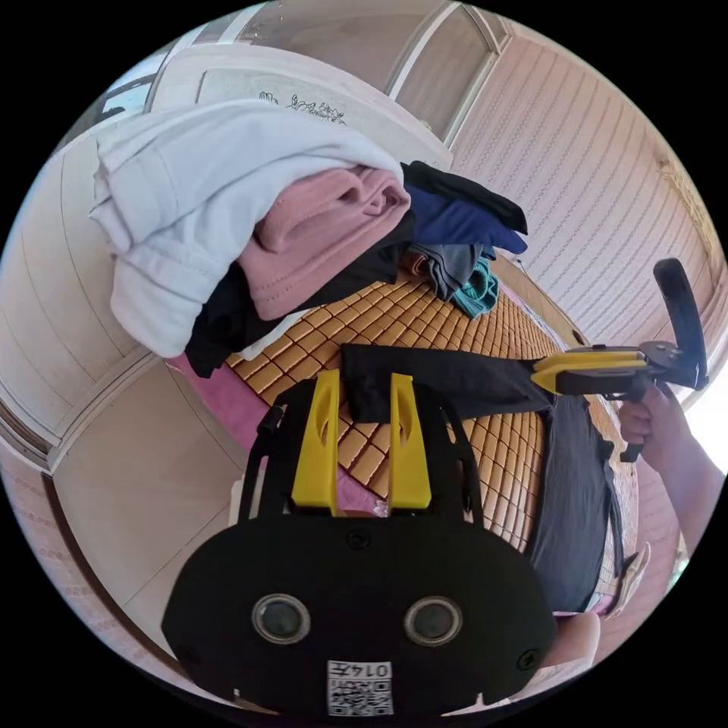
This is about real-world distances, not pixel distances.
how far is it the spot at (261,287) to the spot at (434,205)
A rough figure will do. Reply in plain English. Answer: Around 346 millimetres, point to point.
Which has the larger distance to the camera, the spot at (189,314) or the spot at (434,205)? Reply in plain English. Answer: It's the spot at (434,205).
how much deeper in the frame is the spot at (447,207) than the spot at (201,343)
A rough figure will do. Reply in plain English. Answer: 167 millimetres, approximately.
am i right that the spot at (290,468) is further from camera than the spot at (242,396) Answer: Nope
